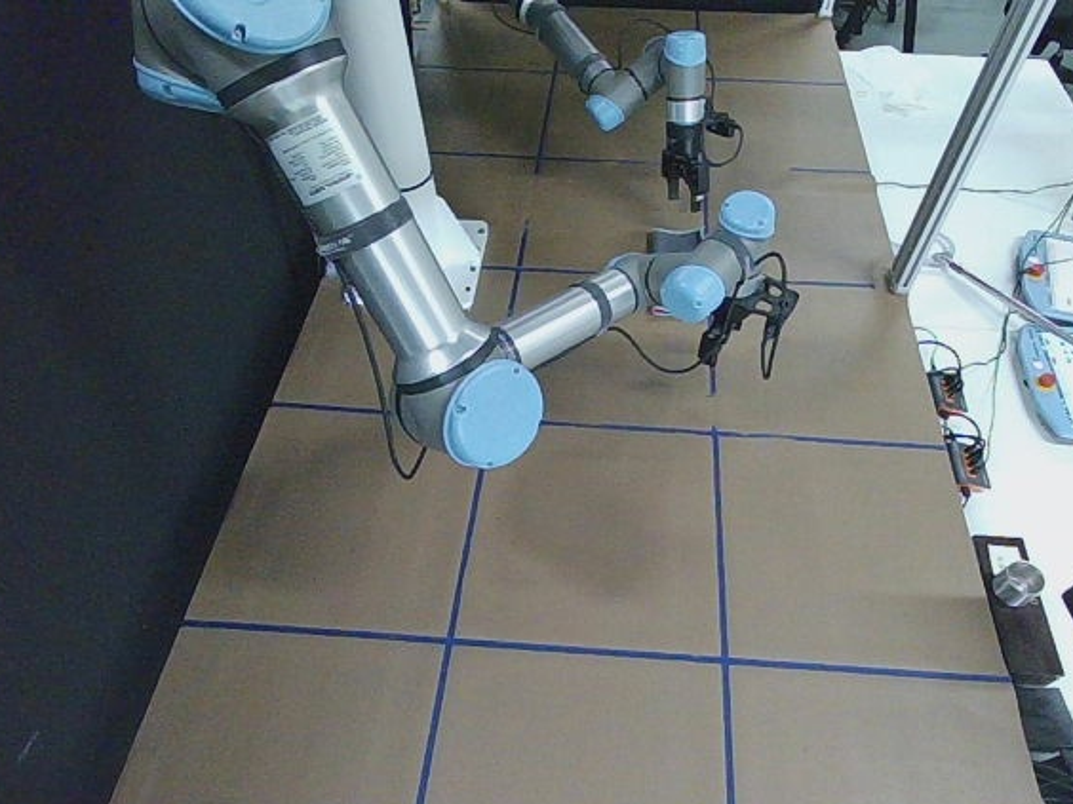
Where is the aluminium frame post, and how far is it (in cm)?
(1016, 37), 102.6 cm
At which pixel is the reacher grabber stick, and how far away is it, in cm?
(942, 251), 164.9 cm
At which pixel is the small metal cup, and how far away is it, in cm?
(1020, 584), 108.4 cm
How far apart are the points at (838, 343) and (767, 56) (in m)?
1.11
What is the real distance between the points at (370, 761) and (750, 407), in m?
0.83
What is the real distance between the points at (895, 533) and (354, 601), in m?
0.85
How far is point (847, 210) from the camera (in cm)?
160.4
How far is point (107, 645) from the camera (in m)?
1.02
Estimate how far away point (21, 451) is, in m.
0.81
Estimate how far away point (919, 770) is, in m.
0.92
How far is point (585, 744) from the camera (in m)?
0.94
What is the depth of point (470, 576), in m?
1.08
